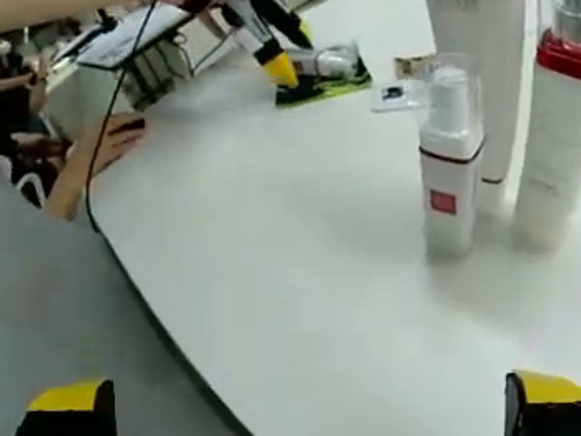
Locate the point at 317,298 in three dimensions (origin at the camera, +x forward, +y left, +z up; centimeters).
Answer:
(21.9, -1.7, -5.1)

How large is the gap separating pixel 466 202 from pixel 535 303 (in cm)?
7.8

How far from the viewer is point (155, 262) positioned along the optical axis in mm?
291

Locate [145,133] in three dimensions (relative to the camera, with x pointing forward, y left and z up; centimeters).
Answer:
(49.0, 21.9, 12.7)

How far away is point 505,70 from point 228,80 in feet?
1.480

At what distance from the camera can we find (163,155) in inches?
16.42

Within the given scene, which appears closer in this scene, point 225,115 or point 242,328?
point 242,328

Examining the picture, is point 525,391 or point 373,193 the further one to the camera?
point 373,193

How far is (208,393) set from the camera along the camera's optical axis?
21.1 cm

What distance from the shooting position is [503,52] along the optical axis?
133 mm

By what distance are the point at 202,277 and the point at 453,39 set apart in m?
0.232

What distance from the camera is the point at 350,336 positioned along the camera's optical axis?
19.4cm

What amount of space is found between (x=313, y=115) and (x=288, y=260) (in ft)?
0.604

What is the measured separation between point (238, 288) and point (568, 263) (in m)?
0.224

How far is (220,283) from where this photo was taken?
0.252 meters

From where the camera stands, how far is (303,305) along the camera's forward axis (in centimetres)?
21.8

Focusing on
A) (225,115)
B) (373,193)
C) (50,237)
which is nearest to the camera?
(373,193)

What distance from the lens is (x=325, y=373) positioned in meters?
0.183

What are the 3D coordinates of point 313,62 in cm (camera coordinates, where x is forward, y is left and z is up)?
(40.2, -2.7, 19.1)

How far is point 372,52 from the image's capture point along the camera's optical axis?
437mm

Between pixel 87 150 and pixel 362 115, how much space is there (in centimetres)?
43.0

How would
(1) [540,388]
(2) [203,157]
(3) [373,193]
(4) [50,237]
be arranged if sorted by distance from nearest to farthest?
(1) [540,388]
(3) [373,193]
(4) [50,237]
(2) [203,157]

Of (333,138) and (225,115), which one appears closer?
(333,138)
